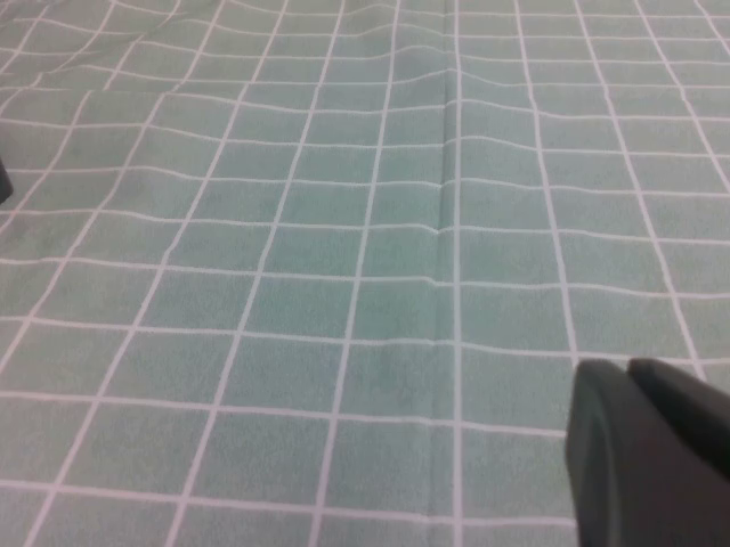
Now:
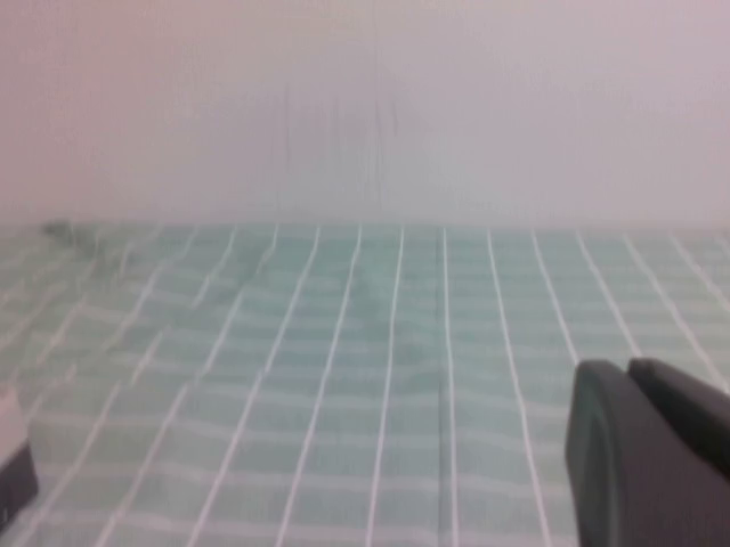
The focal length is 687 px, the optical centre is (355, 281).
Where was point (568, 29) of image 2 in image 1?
out of view
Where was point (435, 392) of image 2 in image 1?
[440, 102]
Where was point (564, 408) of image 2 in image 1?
[581, 116]
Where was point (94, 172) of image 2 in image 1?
out of view
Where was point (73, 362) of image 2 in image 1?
[40, 71]
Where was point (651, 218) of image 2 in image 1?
out of view
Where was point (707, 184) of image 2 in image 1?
out of view
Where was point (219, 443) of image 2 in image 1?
[204, 148]
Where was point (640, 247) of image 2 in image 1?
out of view
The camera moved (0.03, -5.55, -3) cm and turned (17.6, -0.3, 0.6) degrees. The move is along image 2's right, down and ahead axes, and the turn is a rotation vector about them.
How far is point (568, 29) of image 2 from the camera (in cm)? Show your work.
In image 1: out of view, so can't triangulate
Estimated depth ≈ 67.8 cm
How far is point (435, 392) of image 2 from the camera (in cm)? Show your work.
In image 1: (440, 102)
Lens distortion: small
Corrected for the turn = (440, 102) rotated by (-17.6, 0.3, -0.6) degrees = (440, 316)
Shift in y = 316 − 392 = -76 px
Pixels from centre = 316 − 281 = 35 px
Depth = (focal length × move down − pixels from centre × move ahead) / shift = (687 × (-5.55) − 35 × (-3)) / (-76) = (-3812.85 − (-105)) / (-76) = -3707.85 / (-76) = 48.8 cm
